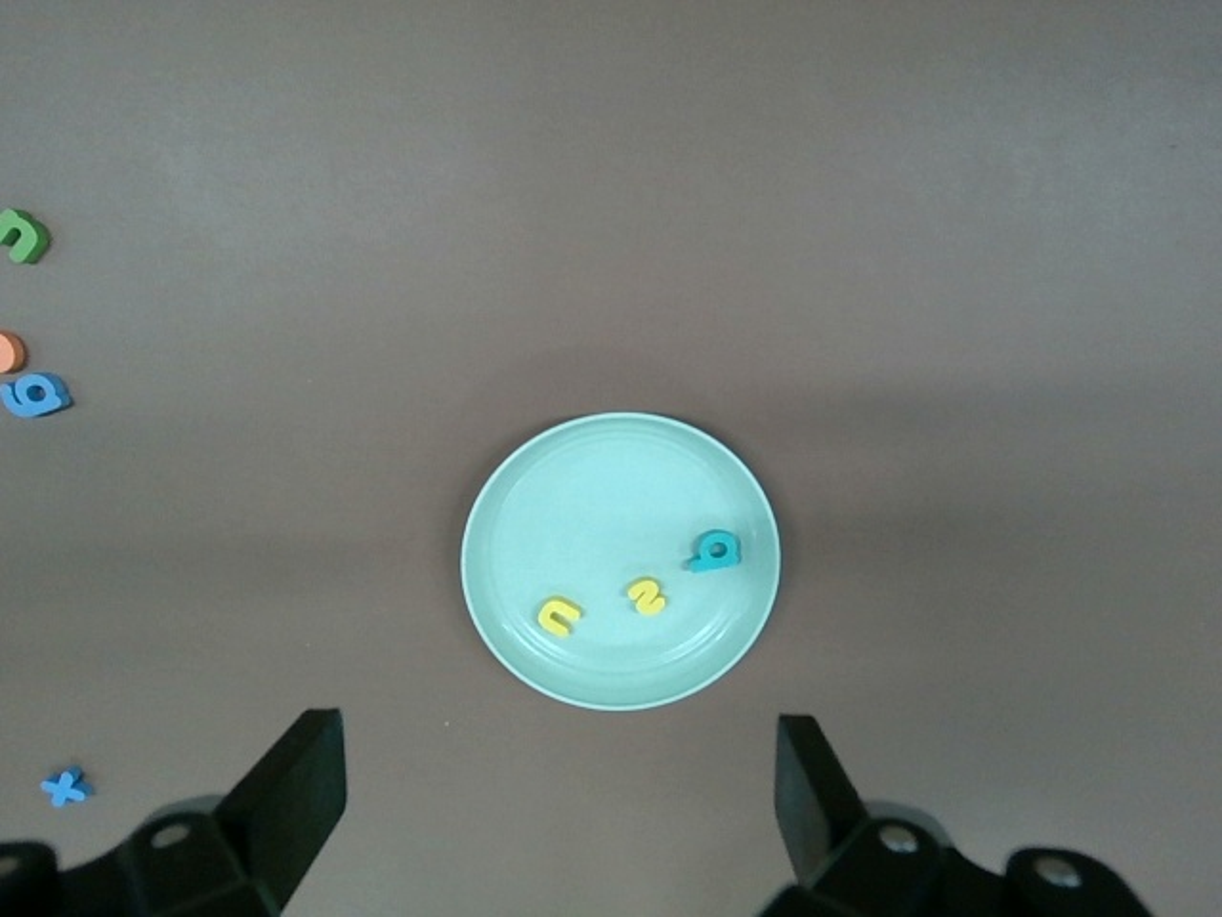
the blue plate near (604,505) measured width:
20 cm.
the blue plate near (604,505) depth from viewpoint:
47 cm.
